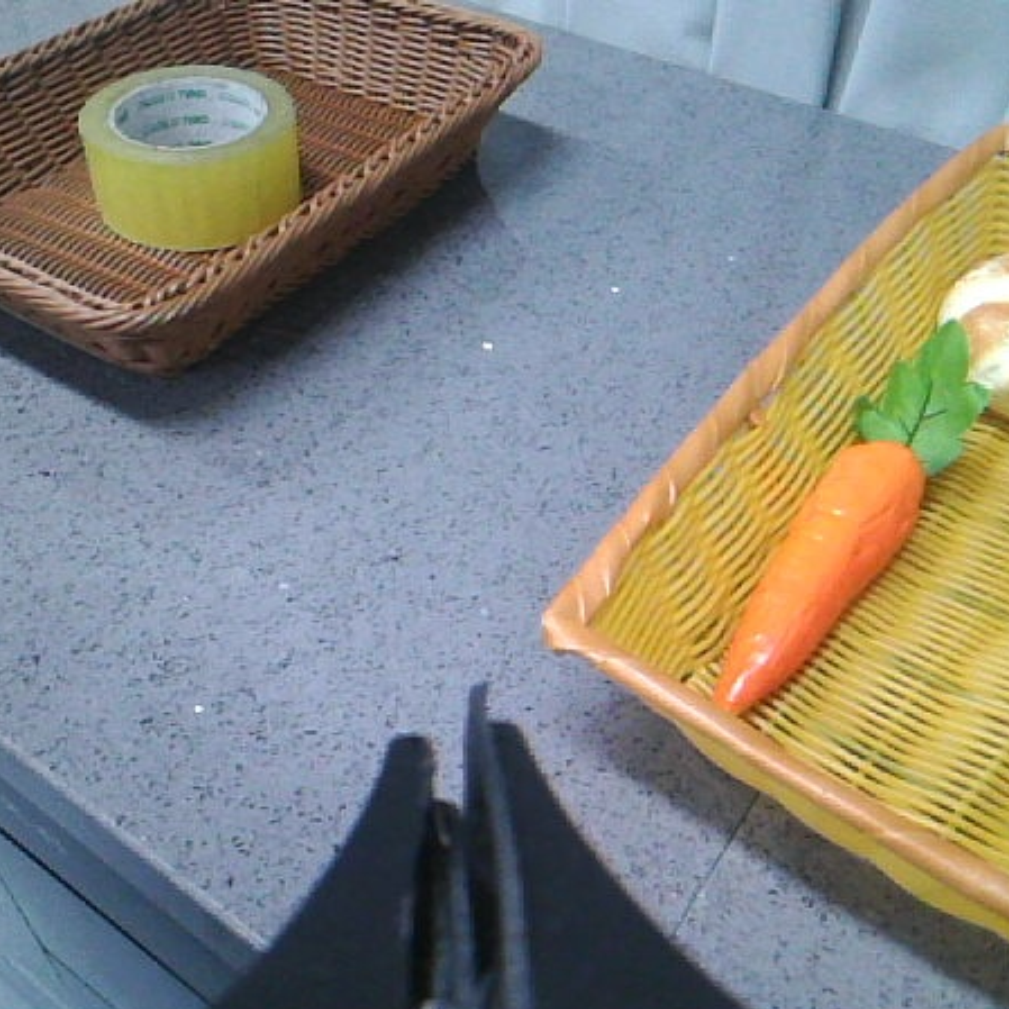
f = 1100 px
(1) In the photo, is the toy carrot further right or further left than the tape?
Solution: right
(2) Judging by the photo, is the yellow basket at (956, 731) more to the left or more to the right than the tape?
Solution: right
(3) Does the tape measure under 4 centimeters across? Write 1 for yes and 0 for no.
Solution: 0
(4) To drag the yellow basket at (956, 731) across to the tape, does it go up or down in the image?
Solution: up
